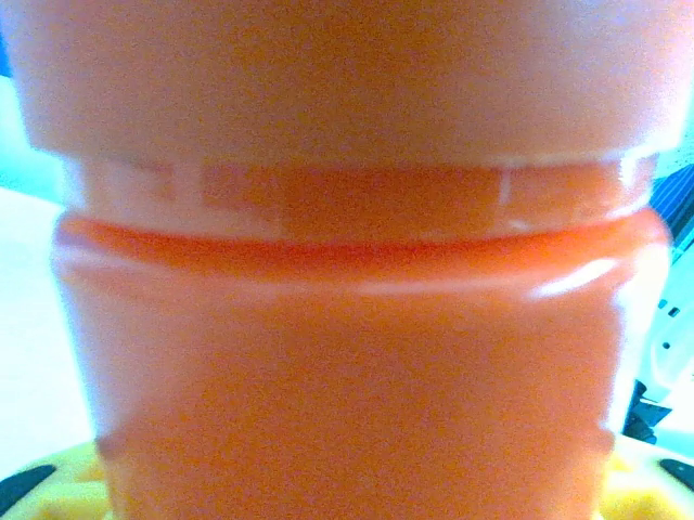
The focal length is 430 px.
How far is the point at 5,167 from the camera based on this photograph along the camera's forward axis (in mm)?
584

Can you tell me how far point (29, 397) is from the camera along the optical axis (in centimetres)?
32.6

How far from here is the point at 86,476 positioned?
0.067 m

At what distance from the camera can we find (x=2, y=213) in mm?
505

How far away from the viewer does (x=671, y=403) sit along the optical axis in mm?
349

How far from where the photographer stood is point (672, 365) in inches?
12.93

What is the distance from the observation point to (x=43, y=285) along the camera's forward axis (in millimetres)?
429
